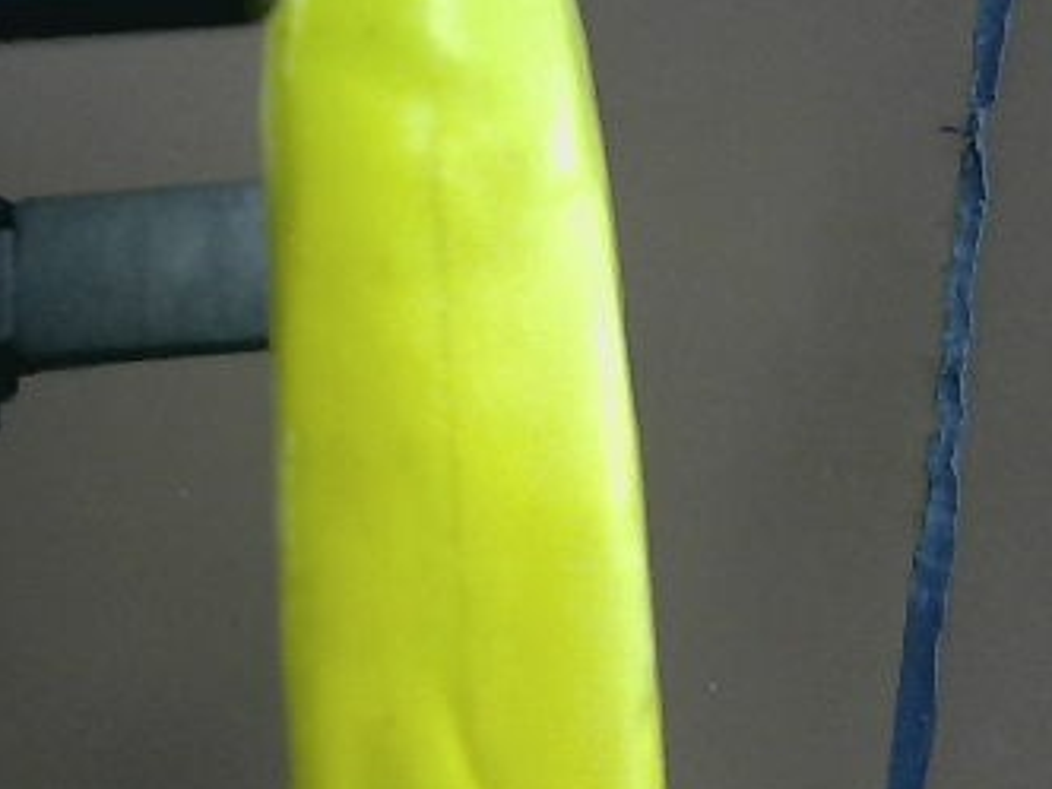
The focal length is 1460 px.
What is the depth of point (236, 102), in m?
0.50
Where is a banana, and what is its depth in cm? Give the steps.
Pixel: (467, 632)
Edges: (281, 380), (626, 363)
Apparent span = sqrt((626 - 281)**2 + (380 - 363)**2) = 345 px
Physical span ~ 3.0 cm
Depth = focal length * physical span / apparent span = 1460 * 3.0 / 345 = 12.7 cm
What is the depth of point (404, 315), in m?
0.12
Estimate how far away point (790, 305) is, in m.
0.40
